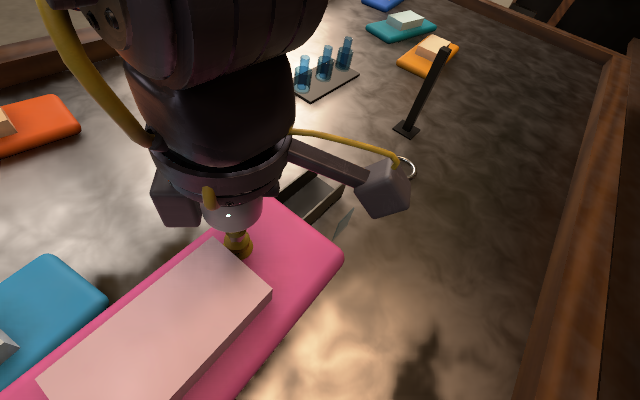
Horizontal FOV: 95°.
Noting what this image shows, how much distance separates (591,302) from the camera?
406mm

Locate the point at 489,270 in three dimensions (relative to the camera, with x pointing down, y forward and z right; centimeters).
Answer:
(11.0, 45.9, 26.5)

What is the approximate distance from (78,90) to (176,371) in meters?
0.623

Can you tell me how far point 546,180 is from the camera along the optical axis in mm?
621

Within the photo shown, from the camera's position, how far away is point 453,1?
127.3 cm

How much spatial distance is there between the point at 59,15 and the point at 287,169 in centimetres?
44.7

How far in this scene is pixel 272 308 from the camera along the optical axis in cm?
22.0

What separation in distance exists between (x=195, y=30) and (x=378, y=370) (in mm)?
381

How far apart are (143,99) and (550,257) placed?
60.9 centimetres

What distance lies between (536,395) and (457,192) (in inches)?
12.89

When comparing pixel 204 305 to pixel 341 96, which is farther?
pixel 341 96

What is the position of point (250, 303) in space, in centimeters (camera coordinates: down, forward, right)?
(7.0, 19.7, -4.7)

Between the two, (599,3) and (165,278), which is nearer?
(165,278)

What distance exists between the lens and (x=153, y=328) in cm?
18.0

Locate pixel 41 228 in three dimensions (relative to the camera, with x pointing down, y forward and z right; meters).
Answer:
(0.038, 0.386, -0.367)

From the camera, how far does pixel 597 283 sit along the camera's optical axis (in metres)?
0.428

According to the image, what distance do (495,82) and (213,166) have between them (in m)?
0.992

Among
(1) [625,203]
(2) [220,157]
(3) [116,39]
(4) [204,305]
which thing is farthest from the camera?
(1) [625,203]

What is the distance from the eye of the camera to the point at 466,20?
1.162m

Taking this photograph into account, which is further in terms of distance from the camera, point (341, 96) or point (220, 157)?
point (341, 96)

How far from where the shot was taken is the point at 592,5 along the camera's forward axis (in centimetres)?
215.7

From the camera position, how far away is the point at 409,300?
0.408 metres

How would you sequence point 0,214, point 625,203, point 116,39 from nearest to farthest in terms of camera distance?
point 116,39
point 0,214
point 625,203
